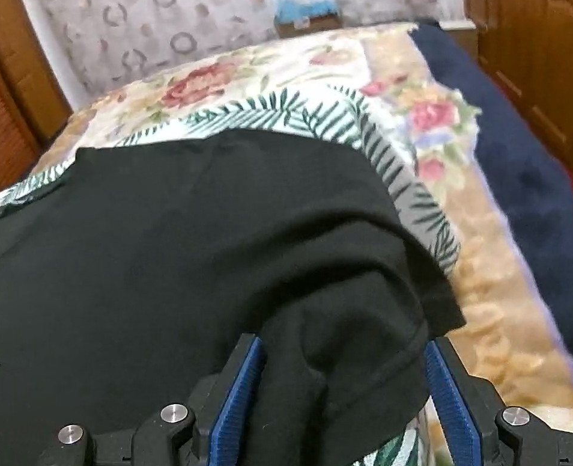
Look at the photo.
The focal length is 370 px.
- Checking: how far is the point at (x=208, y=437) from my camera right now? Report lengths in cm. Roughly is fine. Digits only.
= 7
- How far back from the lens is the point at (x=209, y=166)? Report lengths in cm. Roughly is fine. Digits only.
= 22
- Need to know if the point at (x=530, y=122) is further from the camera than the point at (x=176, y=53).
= nope
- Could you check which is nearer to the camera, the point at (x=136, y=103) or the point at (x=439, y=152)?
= point at (x=439, y=152)
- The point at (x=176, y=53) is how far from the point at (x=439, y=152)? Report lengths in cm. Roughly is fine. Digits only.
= 176
